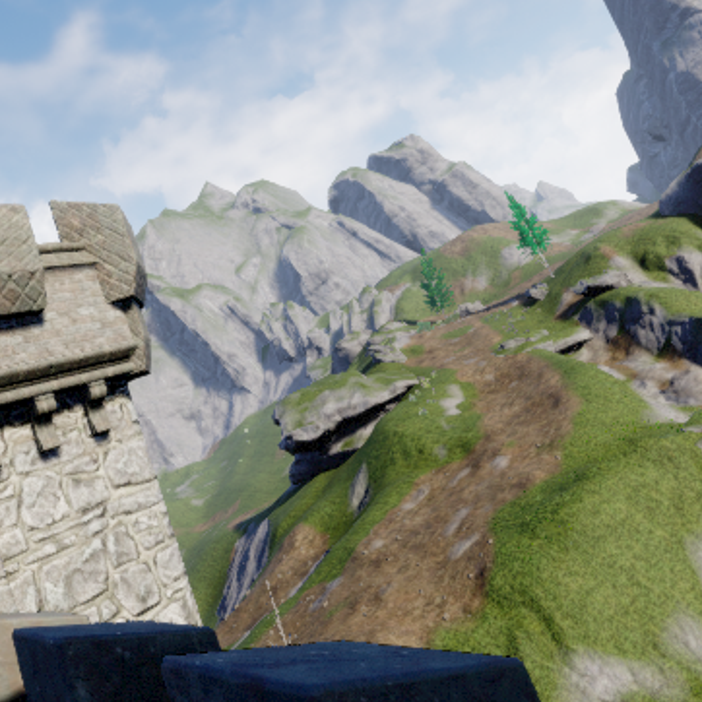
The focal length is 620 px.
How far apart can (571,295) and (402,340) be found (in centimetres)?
1816

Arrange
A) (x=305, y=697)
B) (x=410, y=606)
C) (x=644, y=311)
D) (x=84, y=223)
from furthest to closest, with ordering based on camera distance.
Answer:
(x=644, y=311), (x=410, y=606), (x=84, y=223), (x=305, y=697)

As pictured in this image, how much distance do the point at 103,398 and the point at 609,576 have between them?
2446 centimetres

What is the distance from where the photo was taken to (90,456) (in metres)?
10.3

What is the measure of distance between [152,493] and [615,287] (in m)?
56.2

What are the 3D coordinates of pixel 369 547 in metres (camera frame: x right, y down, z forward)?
(0.63, 10.54, 37.31)

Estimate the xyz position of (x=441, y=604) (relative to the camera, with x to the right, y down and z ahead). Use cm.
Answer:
(359, 1080, 3066)

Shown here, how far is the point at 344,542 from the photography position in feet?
131

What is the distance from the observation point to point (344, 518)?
4748 centimetres

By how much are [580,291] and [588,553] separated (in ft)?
120

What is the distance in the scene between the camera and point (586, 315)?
59871mm

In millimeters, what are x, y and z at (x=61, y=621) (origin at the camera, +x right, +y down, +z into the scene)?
(-3440, 3127, 7429)

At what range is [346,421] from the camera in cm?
5721

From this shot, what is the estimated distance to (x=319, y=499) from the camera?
5293 cm

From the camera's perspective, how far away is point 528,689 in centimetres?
346

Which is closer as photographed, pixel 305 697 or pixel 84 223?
pixel 305 697

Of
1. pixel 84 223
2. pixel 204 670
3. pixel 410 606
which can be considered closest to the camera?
pixel 204 670

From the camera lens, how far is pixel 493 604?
29.4 m

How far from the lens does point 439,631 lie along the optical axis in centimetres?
2908

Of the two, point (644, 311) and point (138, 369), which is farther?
point (644, 311)

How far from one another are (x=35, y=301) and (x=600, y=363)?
50201 millimetres

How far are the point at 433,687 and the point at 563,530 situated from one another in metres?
29.1

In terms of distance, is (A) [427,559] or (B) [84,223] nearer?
(B) [84,223]
